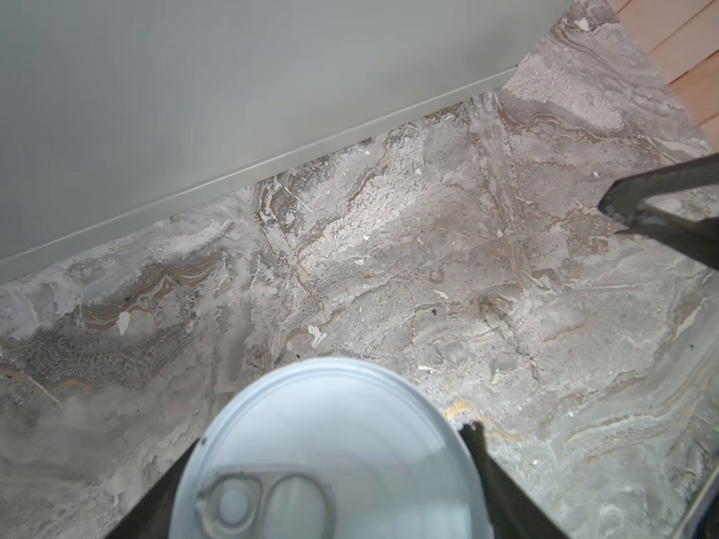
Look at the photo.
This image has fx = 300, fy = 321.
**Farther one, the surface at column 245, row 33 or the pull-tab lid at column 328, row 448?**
The surface at column 245, row 33

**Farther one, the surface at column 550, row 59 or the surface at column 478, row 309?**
The surface at column 550, row 59

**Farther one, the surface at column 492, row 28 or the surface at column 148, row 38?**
The surface at column 492, row 28

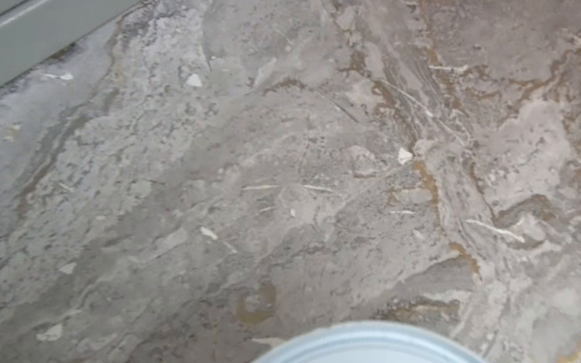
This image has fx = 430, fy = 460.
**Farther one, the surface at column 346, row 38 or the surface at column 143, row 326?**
The surface at column 346, row 38

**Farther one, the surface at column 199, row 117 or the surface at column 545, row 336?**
The surface at column 199, row 117

